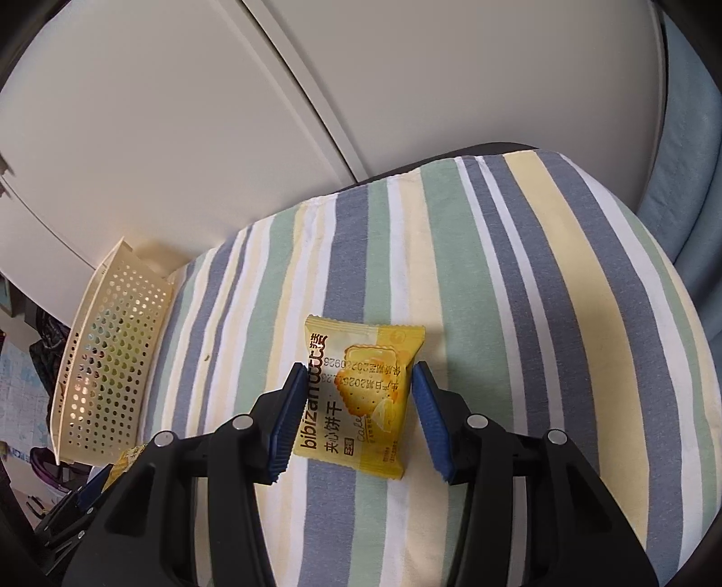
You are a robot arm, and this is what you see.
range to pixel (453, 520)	9.5 centimetres
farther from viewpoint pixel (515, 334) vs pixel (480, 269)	pixel (480, 269)
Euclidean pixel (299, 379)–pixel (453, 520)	10.1 centimetres
